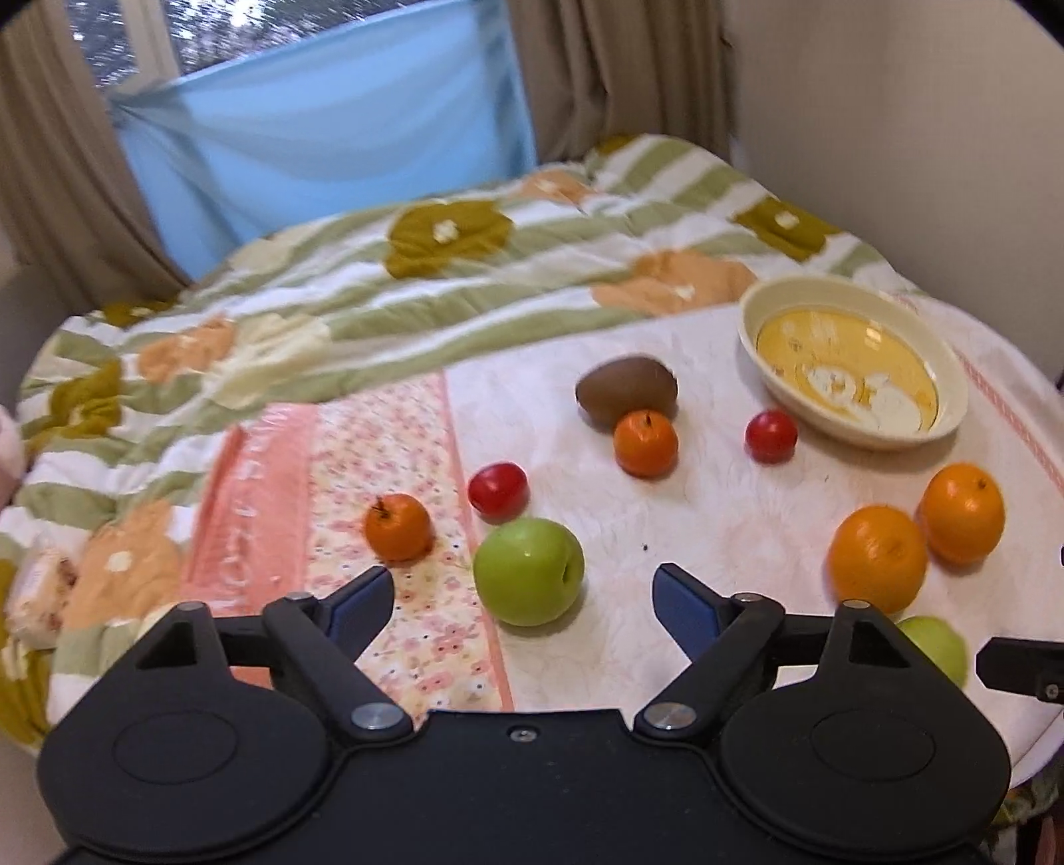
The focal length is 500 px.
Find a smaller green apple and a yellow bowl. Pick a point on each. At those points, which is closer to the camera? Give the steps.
Smaller green apple: at (530, 563), depth ≈ 22.2 cm
Yellow bowl: at (840, 352), depth ≈ 33.8 cm
Depths: 22.2 < 33.8
Closer: smaller green apple
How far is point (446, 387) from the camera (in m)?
0.377
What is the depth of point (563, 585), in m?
0.226
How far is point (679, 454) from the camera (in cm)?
30.3
